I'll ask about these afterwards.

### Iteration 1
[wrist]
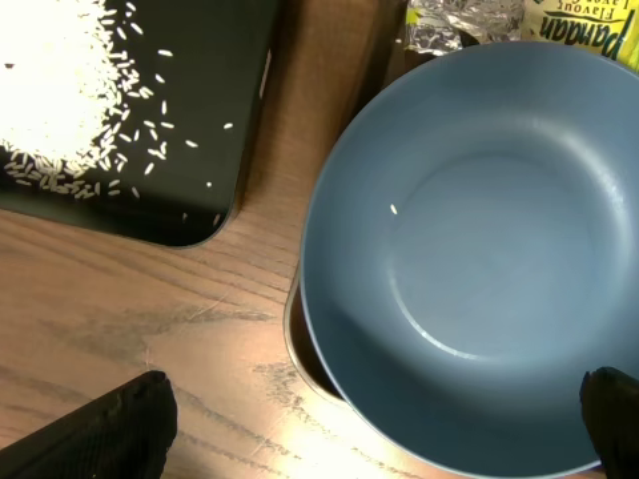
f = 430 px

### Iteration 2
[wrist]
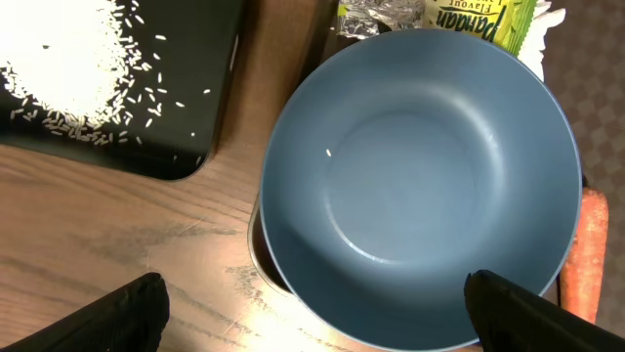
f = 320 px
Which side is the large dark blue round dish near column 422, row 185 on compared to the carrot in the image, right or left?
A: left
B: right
A: left
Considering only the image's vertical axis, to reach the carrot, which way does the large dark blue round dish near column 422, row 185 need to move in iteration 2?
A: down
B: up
A: down
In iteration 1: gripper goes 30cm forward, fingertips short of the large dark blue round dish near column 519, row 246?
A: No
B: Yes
A: No
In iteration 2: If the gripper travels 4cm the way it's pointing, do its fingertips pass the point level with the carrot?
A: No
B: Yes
A: No
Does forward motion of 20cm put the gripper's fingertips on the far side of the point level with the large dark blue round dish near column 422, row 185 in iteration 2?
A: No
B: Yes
B: Yes
